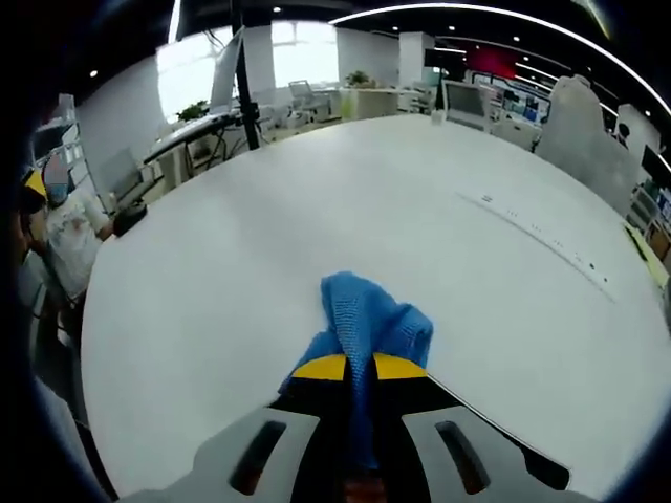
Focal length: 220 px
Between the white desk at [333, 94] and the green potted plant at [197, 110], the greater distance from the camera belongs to the white desk.
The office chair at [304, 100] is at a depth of 3.137 meters.
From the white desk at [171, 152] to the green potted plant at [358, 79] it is 3.341 meters.
